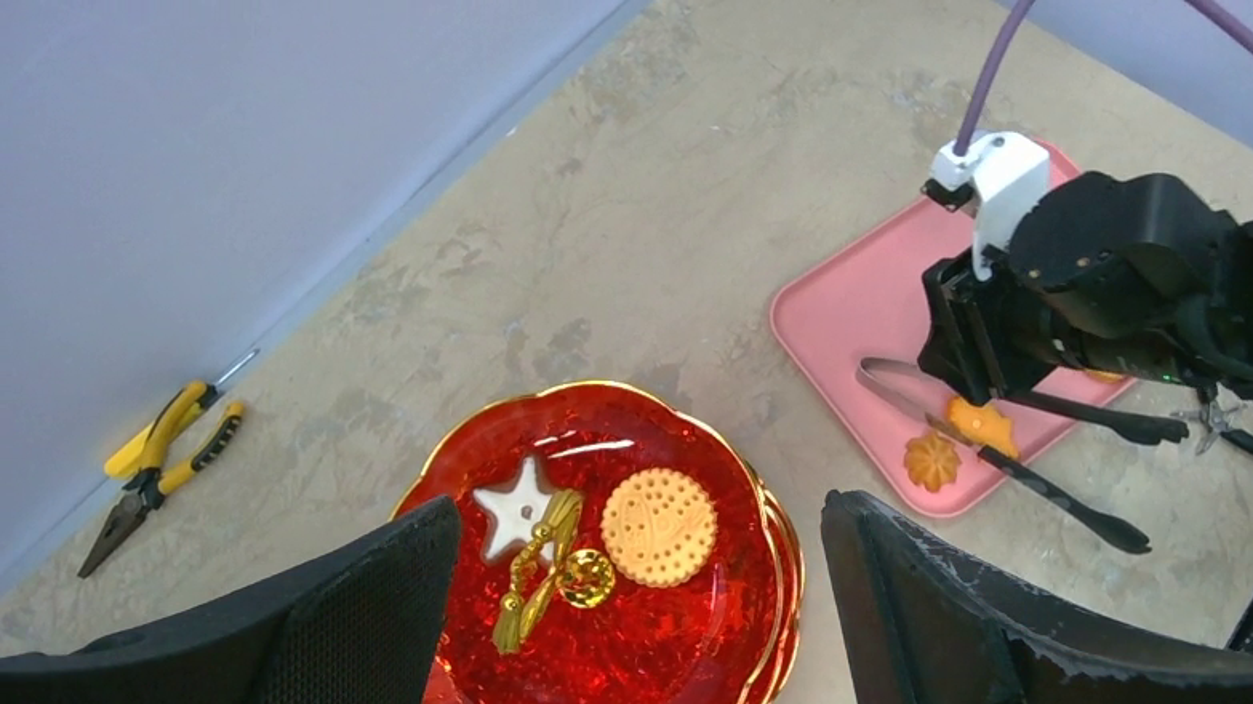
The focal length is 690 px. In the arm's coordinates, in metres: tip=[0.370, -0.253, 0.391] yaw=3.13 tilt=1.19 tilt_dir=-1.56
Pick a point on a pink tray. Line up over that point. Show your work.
Pink tray: at (850, 311)
Going straight down, the gripper lands at: (680, 571)
Error right in the image: about 0.127 m
Error up in the image: about 0.228 m
Image right, in the arm's axes = (cos(yaw), sin(yaw)) = (cos(3.13), sin(3.13)) = (-1.000, 0.012)
Image up, in the arm's axes = (-sin(yaw), cos(yaw)) = (-0.012, -1.000)
Move = error right * image right + error up * image up = 0.127 * (-1.000, 0.012) + 0.228 * (-0.012, -1.000) = (-0.130, -0.226) m
Goal = tip + move = (0.370, -0.253) + (-0.130, -0.226) = (0.240, -0.479) m
Distance to move = sqrt((-0.130)^2 + (-0.226)^2) = 0.261 m
Lined up before the move (within 0.02 m)? 0.261 >= 0.02, so no
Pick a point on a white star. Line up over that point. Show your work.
White star: at (516, 508)
Going straight down, the gripper lands at: (680, 571)
Error right in the image: about -0.069 m
Error up in the image: about 0.025 m
Image right, in the arm's axes = (cos(yaw), sin(yaw)) = (cos(3.13), sin(3.13)) = (-1.000, 0.012)
Image up, in the arm's axes = (-sin(yaw), cos(yaw)) = (-0.012, -1.000)
Move = error right * image right + error up * image up = -0.069 * (-1.000, 0.012) + 0.025 * (-0.012, -1.000) = (0.069, -0.026) m
Goal = tip + move = (0.370, -0.253) + (0.069, -0.026) = (0.439, -0.279) m
Distance to move = sqrt(0.069^2 + (-0.026)^2) = 0.074 m
Lined up before the move (within 0.02 m)? 0.074 >= 0.02, so no
